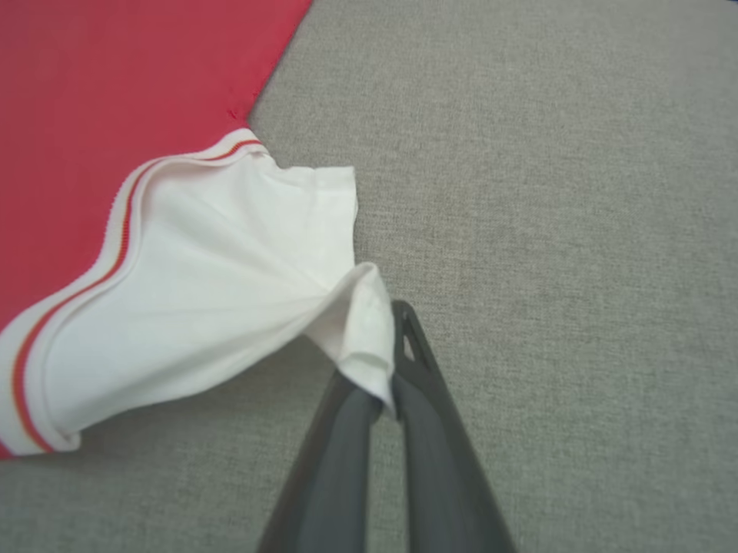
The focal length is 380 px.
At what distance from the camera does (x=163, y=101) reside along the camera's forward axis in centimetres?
19.2

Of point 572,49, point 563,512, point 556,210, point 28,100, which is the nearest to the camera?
point 563,512

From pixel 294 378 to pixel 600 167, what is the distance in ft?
0.54

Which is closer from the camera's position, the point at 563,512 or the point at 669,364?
the point at 563,512

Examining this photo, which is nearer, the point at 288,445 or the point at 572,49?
the point at 288,445

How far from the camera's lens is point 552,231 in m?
0.15

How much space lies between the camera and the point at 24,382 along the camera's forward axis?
0.375 feet

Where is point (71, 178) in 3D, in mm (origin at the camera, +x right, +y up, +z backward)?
(-131, 43, -164)

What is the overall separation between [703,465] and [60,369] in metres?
0.20

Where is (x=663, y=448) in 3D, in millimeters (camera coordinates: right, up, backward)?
(93, -55, -116)

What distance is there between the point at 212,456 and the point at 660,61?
12.43 inches

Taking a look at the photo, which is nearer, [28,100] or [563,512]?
[563,512]

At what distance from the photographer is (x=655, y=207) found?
0.16m

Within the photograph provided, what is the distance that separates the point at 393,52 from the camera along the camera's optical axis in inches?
8.73

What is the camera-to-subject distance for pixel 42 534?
0.12 m

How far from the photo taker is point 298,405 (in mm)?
127

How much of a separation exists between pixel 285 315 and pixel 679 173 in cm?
19.0

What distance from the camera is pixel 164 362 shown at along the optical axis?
0.373 feet

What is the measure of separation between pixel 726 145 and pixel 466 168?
0.14 m

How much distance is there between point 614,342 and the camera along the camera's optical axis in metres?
0.13

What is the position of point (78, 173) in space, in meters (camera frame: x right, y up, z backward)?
(-0.129, 0.046, -0.165)

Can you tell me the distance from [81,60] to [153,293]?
176 mm

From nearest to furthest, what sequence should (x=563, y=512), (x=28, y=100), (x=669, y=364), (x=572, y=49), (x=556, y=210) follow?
1. (x=563, y=512)
2. (x=669, y=364)
3. (x=556, y=210)
4. (x=28, y=100)
5. (x=572, y=49)
